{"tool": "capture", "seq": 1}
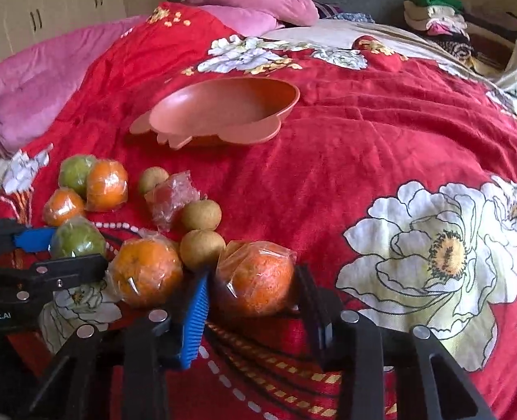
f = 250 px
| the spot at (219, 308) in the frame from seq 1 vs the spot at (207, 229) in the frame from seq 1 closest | the spot at (219, 308) in the frame from seq 1 |
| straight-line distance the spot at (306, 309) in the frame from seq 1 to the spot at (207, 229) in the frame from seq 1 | 8.2 centimetres |
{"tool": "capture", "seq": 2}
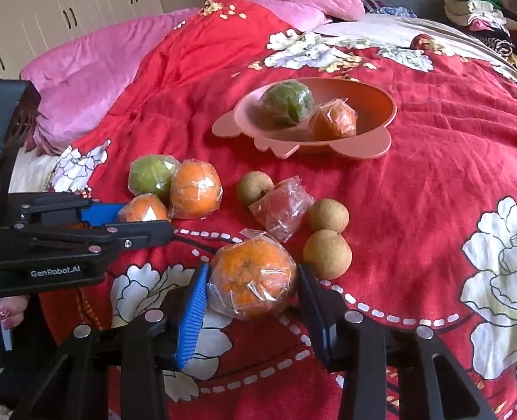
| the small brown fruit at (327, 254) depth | 11.7 centimetres |
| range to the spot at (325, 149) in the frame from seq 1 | 17.3 centimetres |
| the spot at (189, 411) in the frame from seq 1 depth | 8.3 centimetres |
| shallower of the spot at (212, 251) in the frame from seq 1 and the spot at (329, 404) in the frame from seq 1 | the spot at (329, 404) in the frame from seq 1 |
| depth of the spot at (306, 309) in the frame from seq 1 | 8.5 centimetres |
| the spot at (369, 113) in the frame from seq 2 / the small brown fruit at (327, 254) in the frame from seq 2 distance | 16.0 centimetres |
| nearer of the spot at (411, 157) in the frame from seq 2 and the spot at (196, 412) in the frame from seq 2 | the spot at (196, 412) in the frame from seq 2 |
